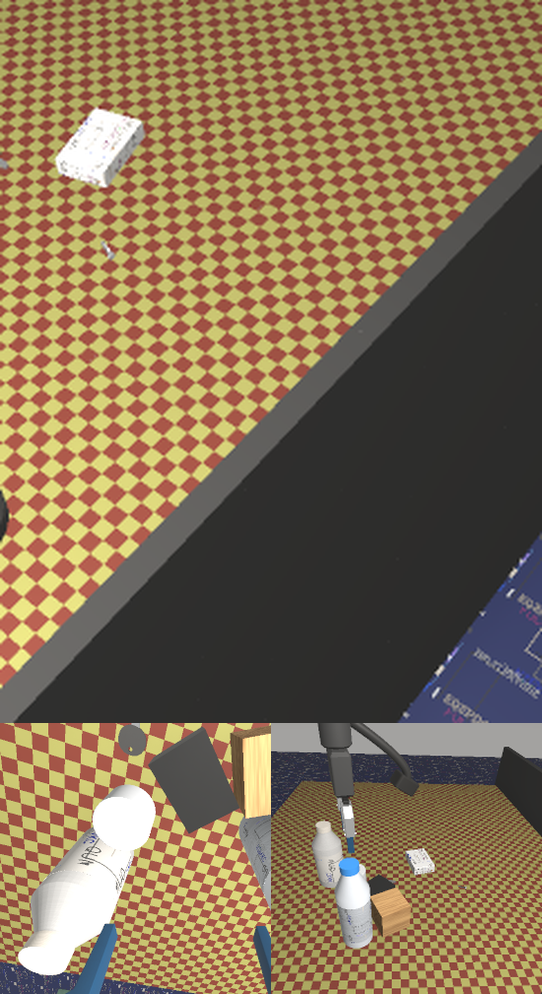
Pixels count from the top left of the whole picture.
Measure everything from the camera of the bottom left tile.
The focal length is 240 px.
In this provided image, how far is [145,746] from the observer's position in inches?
8.88

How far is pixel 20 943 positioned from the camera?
413 mm

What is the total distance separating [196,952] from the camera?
0.364 meters

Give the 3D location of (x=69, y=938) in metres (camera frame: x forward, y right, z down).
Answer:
(0.177, -0.043, 0.056)

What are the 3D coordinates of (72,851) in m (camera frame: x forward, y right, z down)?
(0.237, -0.053, -0.006)

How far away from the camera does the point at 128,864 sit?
0.863 feet

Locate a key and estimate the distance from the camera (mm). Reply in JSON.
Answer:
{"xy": [133, 734], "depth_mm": 223}

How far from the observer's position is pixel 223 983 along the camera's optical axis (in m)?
0.396

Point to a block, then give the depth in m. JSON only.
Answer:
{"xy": [194, 781], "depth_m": 0.194}

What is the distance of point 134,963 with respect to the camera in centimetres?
40.2

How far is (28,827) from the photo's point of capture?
0.982 feet

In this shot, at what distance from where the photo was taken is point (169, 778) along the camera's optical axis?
198 mm

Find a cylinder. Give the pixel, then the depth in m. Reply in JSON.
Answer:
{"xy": [124, 818], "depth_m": 0.222}
